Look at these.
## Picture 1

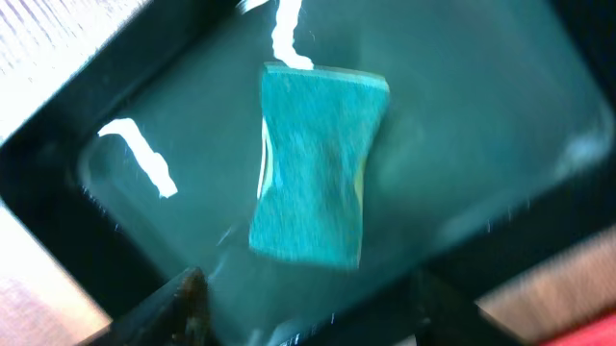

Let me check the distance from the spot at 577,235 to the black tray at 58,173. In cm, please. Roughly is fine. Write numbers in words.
twenty-eight centimetres
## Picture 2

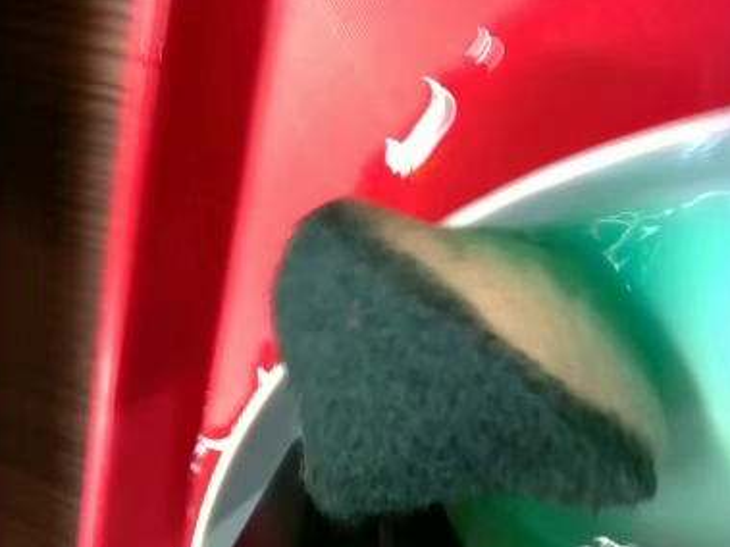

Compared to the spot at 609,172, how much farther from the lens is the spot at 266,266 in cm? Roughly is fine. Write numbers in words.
three centimetres
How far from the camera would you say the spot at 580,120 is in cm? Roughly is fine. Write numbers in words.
eight centimetres
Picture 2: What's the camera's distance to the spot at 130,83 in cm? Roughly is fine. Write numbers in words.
eleven centimetres
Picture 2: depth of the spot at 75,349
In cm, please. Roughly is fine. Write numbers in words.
thirteen centimetres
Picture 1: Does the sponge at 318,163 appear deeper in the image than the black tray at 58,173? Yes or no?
no
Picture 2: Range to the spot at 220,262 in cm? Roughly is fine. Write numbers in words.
eleven centimetres
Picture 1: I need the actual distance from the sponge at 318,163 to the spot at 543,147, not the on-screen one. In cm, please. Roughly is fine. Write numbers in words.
twelve centimetres
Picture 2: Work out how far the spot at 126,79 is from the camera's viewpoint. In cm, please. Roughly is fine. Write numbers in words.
eleven centimetres
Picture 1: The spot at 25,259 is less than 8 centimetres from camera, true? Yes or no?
no
